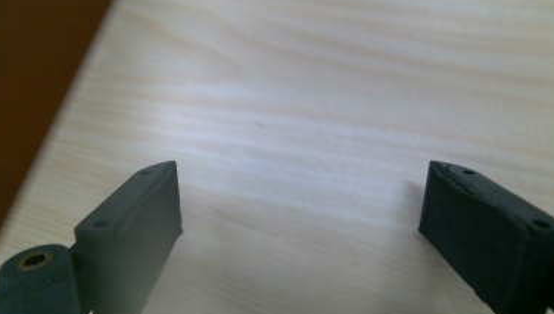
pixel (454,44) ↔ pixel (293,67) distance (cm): 6.2
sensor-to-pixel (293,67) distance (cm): 13.0
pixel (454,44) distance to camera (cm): 12.3
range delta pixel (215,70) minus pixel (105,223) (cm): 7.1
